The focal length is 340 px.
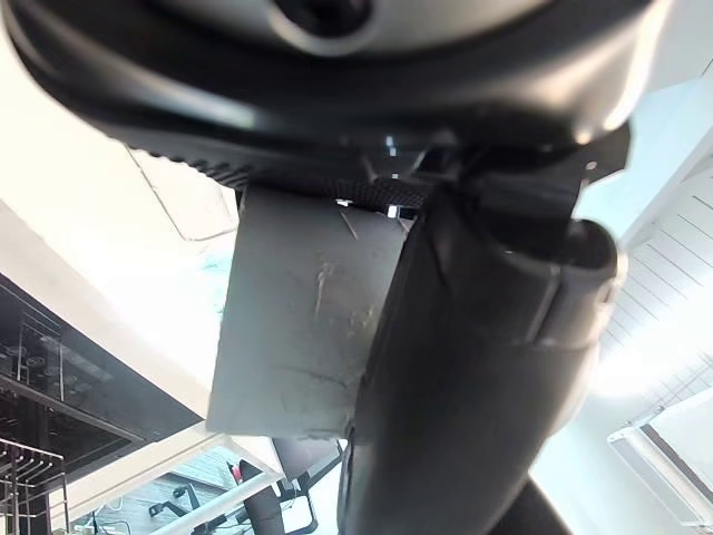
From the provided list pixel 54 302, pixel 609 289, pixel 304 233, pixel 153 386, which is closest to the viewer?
pixel 609 289

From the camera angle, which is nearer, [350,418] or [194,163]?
[194,163]

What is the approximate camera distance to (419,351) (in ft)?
0.21

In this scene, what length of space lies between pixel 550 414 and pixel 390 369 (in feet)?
0.10

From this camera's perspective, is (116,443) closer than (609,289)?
No

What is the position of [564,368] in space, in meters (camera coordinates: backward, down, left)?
(-0.059, 0.015, -0.033)

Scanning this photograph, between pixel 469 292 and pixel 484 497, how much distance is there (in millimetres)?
44

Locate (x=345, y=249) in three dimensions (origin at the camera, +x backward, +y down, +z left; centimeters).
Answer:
(-9.0, -0.8, 0.7)

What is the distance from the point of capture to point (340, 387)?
0.09 metres

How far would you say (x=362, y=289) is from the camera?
0.09m

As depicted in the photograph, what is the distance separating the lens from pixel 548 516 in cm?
7.2

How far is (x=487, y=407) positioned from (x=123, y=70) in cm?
7.7

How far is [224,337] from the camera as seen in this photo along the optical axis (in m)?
0.08

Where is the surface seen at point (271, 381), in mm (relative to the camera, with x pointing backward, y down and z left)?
(-89, 27, 26)

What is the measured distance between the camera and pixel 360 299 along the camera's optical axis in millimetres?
92

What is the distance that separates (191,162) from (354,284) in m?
0.05

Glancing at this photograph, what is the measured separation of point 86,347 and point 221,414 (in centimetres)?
41.6

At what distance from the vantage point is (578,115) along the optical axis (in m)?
0.05

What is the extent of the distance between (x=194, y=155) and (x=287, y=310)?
0.04 metres

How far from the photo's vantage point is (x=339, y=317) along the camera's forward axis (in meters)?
0.09

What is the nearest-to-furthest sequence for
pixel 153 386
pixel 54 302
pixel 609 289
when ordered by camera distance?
pixel 609 289 → pixel 54 302 → pixel 153 386

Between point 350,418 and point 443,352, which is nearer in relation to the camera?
point 443,352

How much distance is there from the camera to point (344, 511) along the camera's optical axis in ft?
0.27
